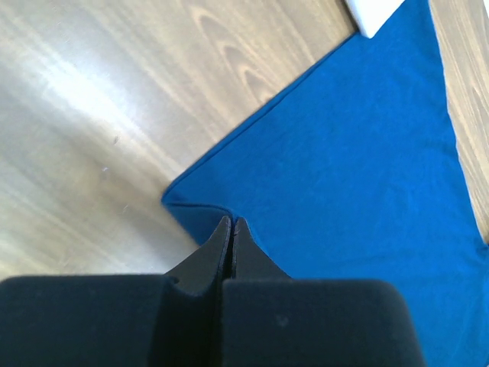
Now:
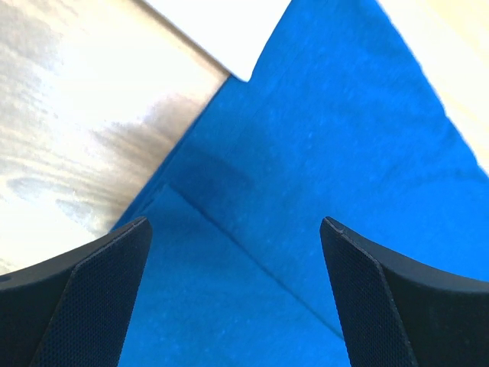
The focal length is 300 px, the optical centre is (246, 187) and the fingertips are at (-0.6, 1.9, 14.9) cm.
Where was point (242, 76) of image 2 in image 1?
[369, 32]
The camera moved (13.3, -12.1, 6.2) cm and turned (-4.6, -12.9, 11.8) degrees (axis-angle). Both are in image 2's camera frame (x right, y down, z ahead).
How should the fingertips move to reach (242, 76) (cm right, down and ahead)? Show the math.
Same point in image 1: (369, 32)
Lens distortion: small
Without the rotation = (369, 32) rotated by (4.6, 12.9, -11.8) degrees = (421, -55)
Disparity in x = 421 - 242 = 179 px
Pixels from centre = 421 - 246 = 175 px
Depth = (focal length * move right - pixels from centre * move ahead) / disparity = (300 * 13.3 - 175 * 6.2) / 179 = (3990 - 1085) / 179 = 2905 / 179 = 16.2 cm
Right of the camera = (x - centre x) * depth / focal length = (242 - 246) * 16.2 / 300 = -0.2 cm
Down from the camera = (y - centre y) * depth / focal length = (76 - 187) * 16.2 / 300 = -6.0 cm
Offset = (right, down, depth) - fingertips = (-0.2, -6.0, 16.2) - (-0.6, 1.9, 14.9) = (0.4, -7.9, 1.3) cm
Would the fingertips close on that exact spot? no
